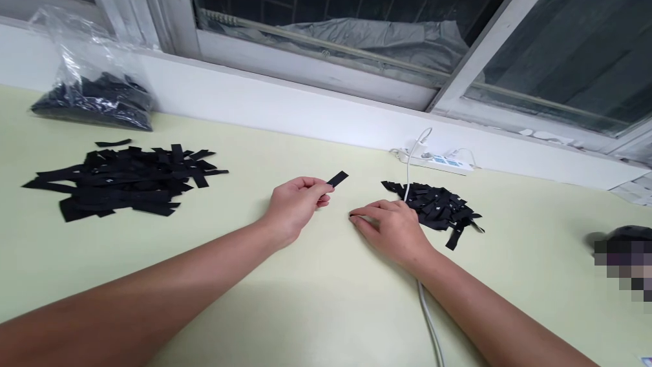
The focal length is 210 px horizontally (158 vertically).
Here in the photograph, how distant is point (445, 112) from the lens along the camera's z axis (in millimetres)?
596

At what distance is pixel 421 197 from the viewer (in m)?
0.385

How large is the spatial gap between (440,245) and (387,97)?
54.1 centimetres

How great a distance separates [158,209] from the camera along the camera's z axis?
29.0cm

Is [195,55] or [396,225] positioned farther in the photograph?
[195,55]

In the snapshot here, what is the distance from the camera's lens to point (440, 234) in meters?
0.353

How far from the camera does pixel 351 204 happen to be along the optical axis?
384mm

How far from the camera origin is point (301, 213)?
249 mm

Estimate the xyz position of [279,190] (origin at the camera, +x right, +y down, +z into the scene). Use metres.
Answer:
(-0.063, 0.014, 0.287)

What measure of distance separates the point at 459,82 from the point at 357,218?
0.570 meters

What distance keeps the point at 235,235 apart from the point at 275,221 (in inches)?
1.72

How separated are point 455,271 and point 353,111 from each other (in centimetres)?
50.4

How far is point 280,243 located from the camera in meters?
0.240

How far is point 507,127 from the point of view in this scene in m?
0.637

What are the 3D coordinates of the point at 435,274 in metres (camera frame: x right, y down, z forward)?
(0.128, 0.141, 0.229)

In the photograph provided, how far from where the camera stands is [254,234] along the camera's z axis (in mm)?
223

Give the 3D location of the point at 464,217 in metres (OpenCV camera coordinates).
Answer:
(0.275, 0.089, 0.391)

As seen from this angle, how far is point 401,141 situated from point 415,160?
0.097 meters

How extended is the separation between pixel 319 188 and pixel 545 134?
0.863 meters
